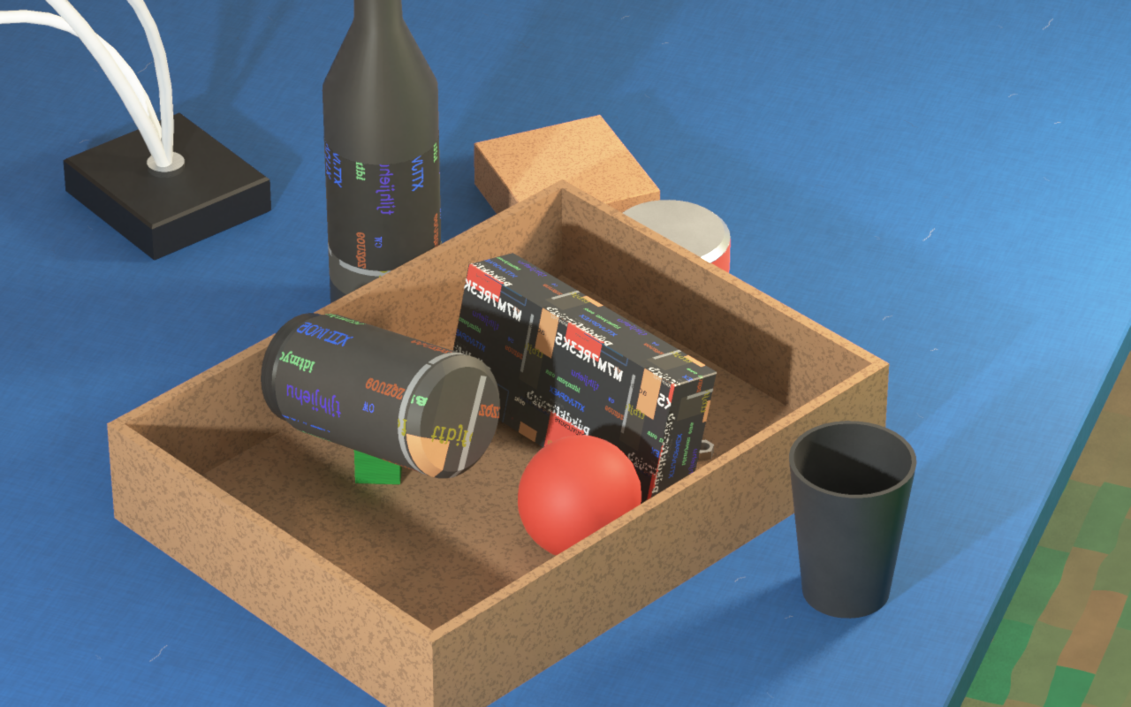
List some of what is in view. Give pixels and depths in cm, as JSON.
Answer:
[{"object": "jar", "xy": [381, 393], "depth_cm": 259.4}, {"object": "cup", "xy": [849, 513], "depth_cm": 253.3}]

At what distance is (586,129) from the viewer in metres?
2.982

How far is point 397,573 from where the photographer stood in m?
2.624

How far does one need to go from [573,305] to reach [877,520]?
0.278 m

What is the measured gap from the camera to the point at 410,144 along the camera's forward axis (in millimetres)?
2733

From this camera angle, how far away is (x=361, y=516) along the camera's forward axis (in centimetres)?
267.1

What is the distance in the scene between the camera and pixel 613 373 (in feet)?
8.712

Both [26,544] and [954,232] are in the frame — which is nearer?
[26,544]

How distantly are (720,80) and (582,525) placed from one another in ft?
1.994

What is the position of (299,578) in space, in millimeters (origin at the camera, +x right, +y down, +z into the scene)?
(-162, 136, 2537)

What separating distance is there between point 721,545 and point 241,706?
32.7cm

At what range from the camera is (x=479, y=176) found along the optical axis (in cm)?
297.3

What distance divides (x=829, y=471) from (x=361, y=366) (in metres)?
0.299

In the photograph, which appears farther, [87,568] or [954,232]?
[954,232]

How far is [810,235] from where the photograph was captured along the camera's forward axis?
2.936 metres

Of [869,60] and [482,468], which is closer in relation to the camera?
[482,468]

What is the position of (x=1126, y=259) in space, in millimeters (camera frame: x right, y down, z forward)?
(390, -65, 2913)

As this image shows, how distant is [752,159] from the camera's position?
3.015m
